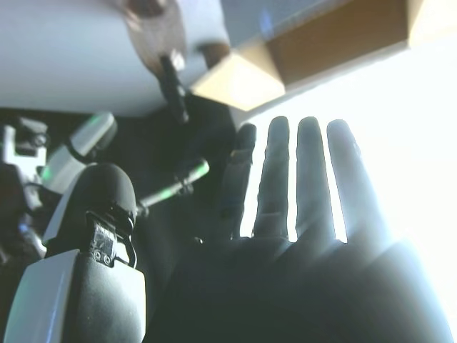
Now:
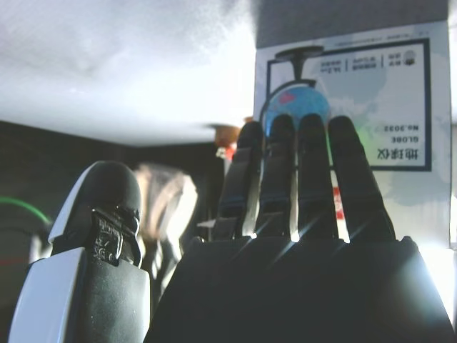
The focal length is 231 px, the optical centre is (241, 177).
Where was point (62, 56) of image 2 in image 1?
out of view
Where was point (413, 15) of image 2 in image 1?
out of view
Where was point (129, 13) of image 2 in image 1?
out of view
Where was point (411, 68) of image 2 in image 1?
out of view
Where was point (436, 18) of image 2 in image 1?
out of view
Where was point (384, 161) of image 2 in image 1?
out of view
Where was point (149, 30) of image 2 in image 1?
out of view
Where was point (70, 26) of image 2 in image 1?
out of view
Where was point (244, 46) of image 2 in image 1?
out of view
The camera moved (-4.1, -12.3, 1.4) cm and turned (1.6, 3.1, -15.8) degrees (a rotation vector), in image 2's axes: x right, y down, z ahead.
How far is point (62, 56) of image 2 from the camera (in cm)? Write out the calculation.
Same point in image 1: out of view, so can't triangulate
Depth by eye ≈ 19.8 cm
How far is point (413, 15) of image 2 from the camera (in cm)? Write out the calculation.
Same point in image 1: out of view, so can't triangulate
Depth by eye ≈ 12.3 cm
